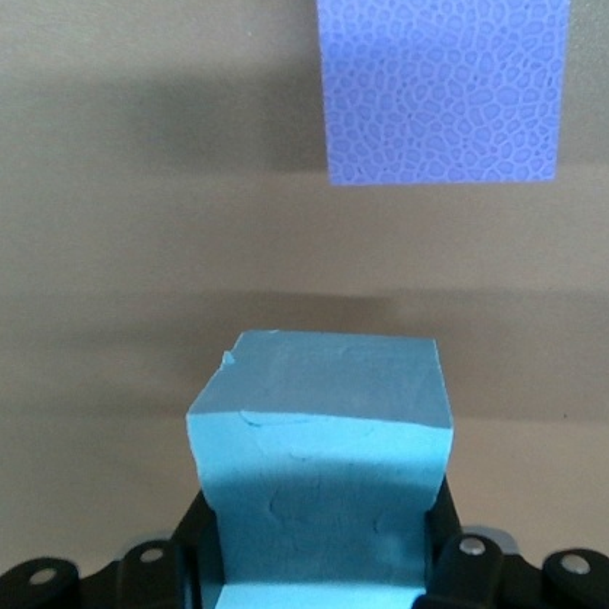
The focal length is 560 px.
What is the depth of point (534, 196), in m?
0.206
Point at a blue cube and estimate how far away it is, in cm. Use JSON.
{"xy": [323, 484], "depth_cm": 13.0}
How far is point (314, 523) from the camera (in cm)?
13.3
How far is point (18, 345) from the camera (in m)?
0.254
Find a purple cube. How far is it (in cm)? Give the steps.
Position in the image: (445, 63)
Endpoints: (321, 66), (564, 66)
Size in the image = 564 - 321 = 243 px
Physical size ≈ 5.7 cm
Depth = focal length * physical size / size in the image = 560 * 5.7 / 243 = 13.1 cm
